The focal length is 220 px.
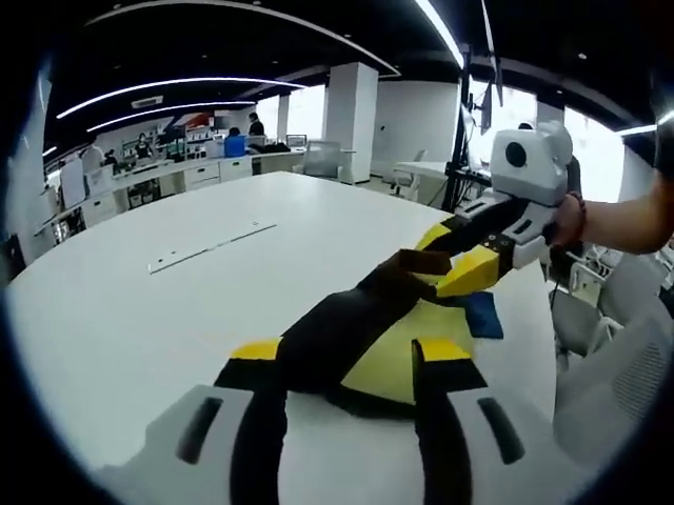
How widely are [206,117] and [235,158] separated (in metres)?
5.125

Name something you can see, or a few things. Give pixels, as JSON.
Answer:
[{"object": "garment", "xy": [316, 348]}, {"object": "white counter", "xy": [158, 316]}]

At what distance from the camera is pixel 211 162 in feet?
5.781

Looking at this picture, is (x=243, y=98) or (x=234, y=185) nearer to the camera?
(x=234, y=185)

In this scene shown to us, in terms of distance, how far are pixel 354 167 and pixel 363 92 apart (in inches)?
65.33

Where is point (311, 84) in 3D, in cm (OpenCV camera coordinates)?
(-97.2, -446.5, 480.9)

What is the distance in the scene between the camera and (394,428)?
13.1cm

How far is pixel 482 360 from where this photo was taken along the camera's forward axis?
0.613 ft

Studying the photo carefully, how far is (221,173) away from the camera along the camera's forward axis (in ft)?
6.186

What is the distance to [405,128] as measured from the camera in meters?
4.433

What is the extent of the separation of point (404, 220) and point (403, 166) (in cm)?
184.5

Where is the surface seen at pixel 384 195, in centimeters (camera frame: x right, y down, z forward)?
(13.4, -18.9, 76.5)

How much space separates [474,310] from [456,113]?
5.029 meters

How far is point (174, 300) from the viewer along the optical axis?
0.228 metres

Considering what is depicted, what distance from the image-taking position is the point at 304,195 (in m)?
0.701

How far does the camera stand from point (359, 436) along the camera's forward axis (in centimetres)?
12.5

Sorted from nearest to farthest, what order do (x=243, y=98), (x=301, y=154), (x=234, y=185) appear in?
1. (x=234, y=185)
2. (x=301, y=154)
3. (x=243, y=98)

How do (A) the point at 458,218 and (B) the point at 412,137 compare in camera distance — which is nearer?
(A) the point at 458,218
